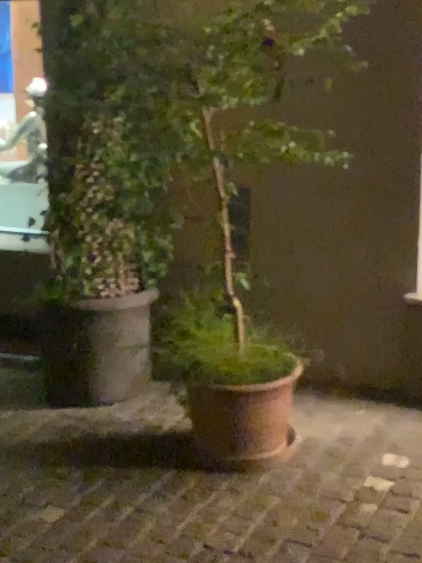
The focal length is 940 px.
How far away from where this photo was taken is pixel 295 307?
176 inches

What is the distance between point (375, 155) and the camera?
4.16 m

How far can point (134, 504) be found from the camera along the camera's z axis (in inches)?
133

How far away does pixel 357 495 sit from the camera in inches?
133

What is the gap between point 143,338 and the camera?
13.5 ft

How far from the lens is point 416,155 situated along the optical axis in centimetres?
414

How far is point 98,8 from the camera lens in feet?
12.9

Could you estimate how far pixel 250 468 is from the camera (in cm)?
361

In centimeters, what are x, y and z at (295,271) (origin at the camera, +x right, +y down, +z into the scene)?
(39, -5, 444)

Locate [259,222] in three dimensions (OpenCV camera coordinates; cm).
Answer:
(23, -28, 448)

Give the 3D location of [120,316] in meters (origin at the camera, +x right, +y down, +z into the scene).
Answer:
(-0.40, 0.15, 4.17)

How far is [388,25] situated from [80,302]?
1.81 m

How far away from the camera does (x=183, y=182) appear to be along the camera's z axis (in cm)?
359
